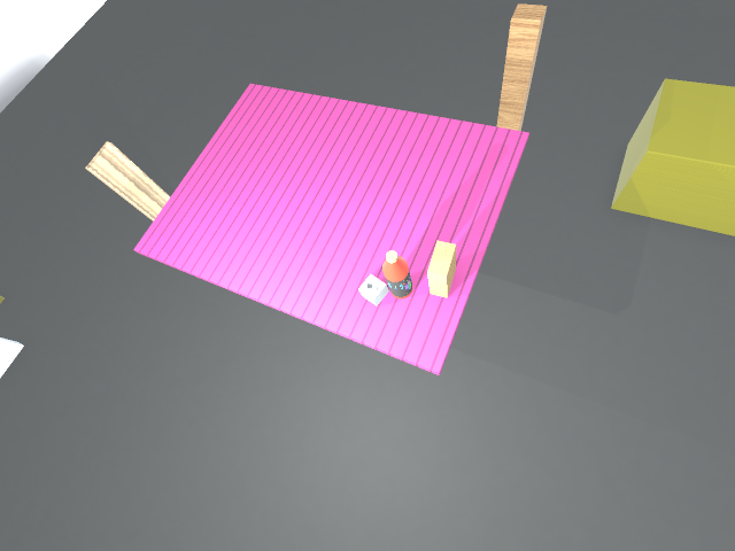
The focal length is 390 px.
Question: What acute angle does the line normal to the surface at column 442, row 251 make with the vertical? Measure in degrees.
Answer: ~0 degrees

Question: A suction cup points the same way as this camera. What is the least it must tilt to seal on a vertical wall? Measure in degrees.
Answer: ~63 degrees

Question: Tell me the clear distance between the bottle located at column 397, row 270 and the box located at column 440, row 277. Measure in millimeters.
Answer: ~54 millimetres

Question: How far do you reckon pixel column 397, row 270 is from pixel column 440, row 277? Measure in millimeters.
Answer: ~114 millimetres

